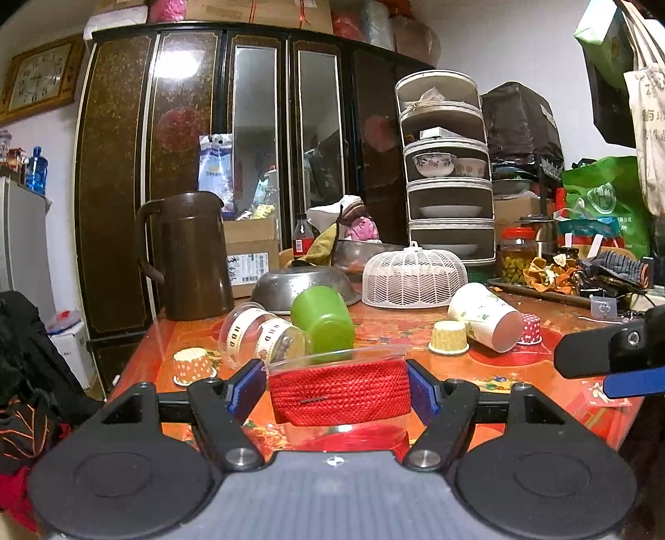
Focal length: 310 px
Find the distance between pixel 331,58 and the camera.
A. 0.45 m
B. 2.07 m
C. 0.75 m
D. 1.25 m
D. 1.25 m
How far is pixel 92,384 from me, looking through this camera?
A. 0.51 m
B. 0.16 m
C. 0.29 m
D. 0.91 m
D. 0.91 m
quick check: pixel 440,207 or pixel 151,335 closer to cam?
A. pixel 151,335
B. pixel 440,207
A. pixel 151,335
